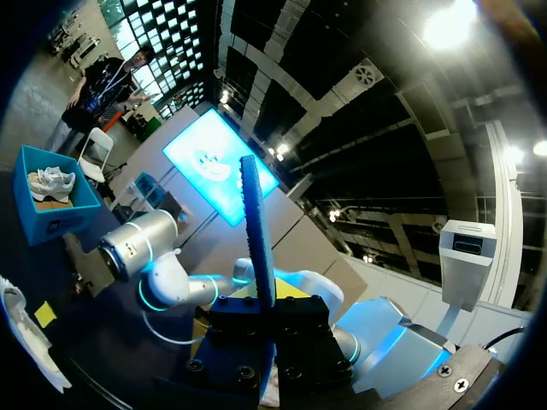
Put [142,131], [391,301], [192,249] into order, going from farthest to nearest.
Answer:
[142,131] → [192,249] → [391,301]

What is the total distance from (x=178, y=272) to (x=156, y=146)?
2438 millimetres

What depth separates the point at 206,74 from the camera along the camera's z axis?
6002 millimetres

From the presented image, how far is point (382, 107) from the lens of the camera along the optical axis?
351.0 centimetres

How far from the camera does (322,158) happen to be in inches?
246.67

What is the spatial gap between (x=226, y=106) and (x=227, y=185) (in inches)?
285.52

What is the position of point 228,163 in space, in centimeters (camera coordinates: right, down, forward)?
(-40.6, -42.8, 162.6)

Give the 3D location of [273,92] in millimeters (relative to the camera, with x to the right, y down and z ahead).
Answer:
(41, -4120, 5442)

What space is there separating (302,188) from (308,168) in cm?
89.1

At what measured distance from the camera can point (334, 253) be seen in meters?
2.246

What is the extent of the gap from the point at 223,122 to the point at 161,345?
5.671 feet

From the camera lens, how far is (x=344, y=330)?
1.174ft

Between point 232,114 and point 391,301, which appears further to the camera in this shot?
point 232,114

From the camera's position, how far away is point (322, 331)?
0.226ft

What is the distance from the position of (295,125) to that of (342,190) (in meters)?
3.022

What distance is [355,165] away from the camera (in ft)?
17.744

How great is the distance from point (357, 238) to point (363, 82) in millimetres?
6055

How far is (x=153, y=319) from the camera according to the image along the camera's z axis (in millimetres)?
479

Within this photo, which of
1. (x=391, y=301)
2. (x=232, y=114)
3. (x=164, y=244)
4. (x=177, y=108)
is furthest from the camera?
(x=232, y=114)

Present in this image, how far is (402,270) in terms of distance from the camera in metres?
6.176

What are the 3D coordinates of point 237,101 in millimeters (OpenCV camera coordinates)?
(-1501, -4673, 6725)

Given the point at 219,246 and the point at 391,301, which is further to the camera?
the point at 219,246
